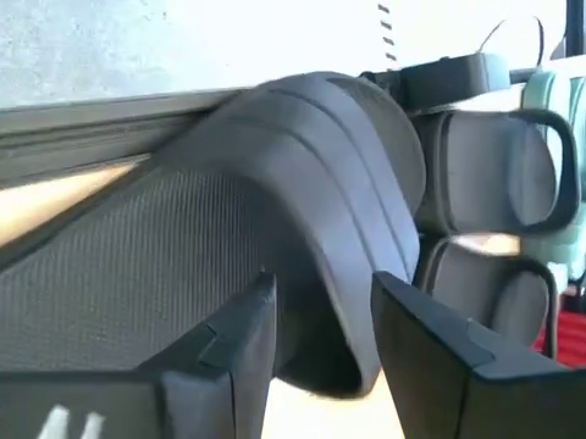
> How far away does the spot at pixel x=243, y=393 sit from the point where this was shot?
roughly 2.5 in
> Please tell me the depth of the spot at pixel x=293, y=146 as seen from the camera.
roughly 5.0 in
> Length of the straight line joining the spot at pixel x=310, y=317 and the spot at pixel x=191, y=100?
roughly 3.8 in
> Which has the larger depth value, the spot at pixel x=310, y=144 or the spot at pixel x=409, y=162?
the spot at pixel x=409, y=162
> At what distance from the camera does the spot at pixel x=191, y=100 appear?
roughly 6.2 in
> I want to know how far the spot at pixel x=148, y=287 is from the camera.
roughly 5.1 in
